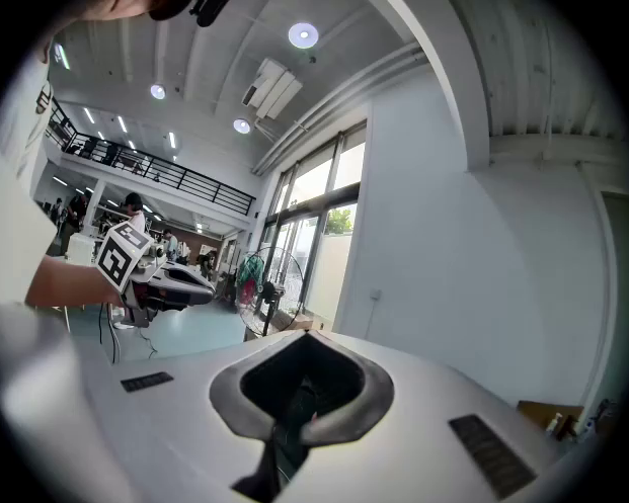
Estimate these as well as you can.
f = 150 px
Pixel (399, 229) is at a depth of 4.2 ft.
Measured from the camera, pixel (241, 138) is 13.9 ft away.
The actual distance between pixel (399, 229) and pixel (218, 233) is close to 21.5 ft.
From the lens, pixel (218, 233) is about 18.8 ft away.
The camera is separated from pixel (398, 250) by 4.1 ft.
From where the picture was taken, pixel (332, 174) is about 8.8 ft away.
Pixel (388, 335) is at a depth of 3.6 ft.
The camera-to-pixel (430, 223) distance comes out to 3.5 ft.
